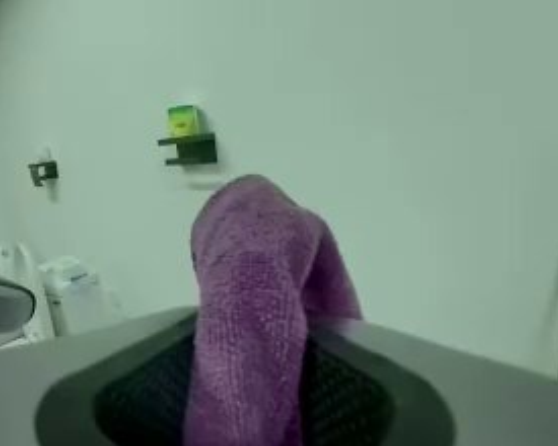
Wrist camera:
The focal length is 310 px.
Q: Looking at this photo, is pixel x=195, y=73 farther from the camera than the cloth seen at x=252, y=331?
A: Yep
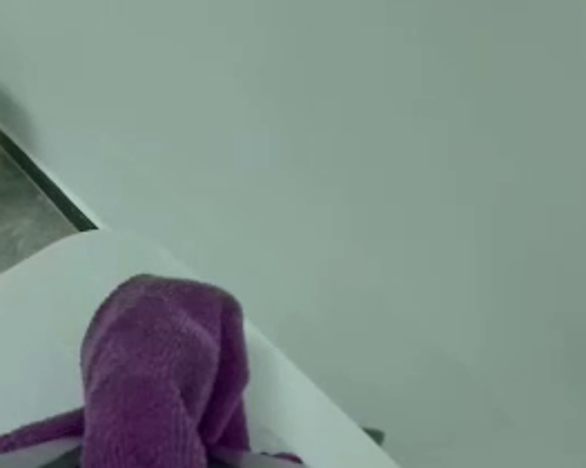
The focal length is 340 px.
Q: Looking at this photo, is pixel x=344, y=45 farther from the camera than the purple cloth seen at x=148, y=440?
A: Yep
